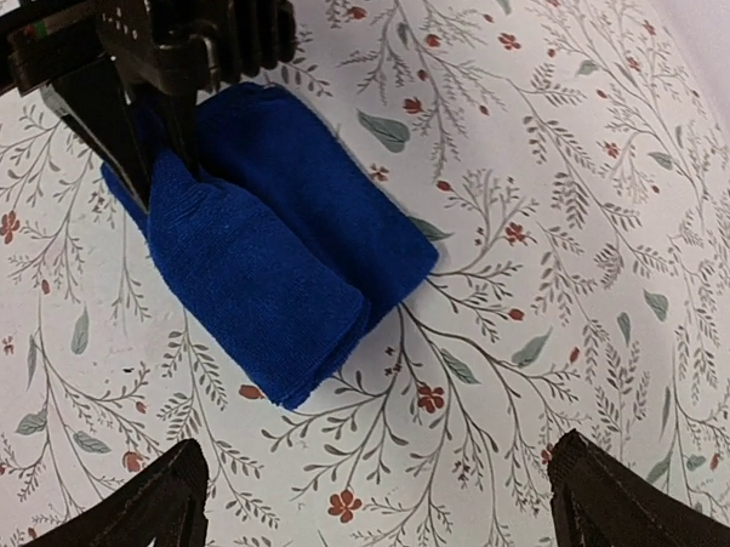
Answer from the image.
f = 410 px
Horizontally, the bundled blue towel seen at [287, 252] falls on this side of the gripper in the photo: left
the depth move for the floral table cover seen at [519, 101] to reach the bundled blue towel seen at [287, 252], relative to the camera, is closer
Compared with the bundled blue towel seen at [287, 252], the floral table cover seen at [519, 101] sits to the right in the photo.
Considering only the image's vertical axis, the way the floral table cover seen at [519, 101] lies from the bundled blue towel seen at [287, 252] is up.
